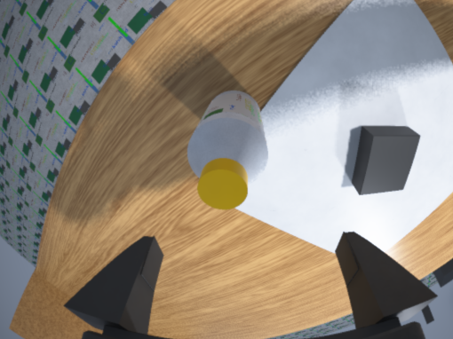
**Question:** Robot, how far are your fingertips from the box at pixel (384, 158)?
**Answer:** 220 mm

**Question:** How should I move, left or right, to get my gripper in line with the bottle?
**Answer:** left

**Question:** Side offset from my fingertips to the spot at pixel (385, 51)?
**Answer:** 161 mm right

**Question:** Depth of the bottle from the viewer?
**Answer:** 132 mm

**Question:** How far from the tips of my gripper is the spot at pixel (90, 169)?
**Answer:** 304 mm

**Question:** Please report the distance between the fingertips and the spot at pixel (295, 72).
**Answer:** 187 mm

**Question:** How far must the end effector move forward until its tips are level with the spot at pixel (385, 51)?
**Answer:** 167 mm

